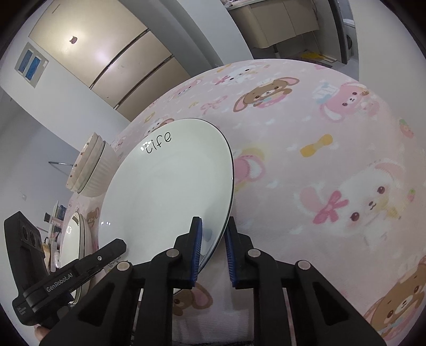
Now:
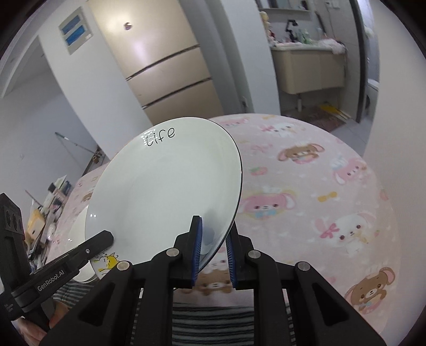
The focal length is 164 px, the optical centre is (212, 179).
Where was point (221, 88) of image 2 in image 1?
[192, 63]
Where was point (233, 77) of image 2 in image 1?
[200, 49]
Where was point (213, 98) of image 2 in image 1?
[181, 75]
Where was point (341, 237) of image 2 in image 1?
[353, 216]
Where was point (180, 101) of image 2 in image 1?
[149, 89]
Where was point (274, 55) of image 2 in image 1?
[233, 15]
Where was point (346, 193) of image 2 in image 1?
[348, 134]
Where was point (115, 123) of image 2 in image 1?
[99, 131]
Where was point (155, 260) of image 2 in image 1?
on the gripper
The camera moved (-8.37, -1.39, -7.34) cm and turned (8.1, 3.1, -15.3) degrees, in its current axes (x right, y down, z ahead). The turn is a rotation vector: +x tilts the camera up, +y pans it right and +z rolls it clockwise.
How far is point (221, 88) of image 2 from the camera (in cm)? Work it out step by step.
Same point in image 1: (192, 63)
Lens distortion: too large to triangulate
Depth by eye: about 142.9 cm
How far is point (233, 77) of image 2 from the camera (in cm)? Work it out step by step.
Same point in image 1: (200, 49)
Lens distortion: too large to triangulate
Depth by eye: about 132.1 cm
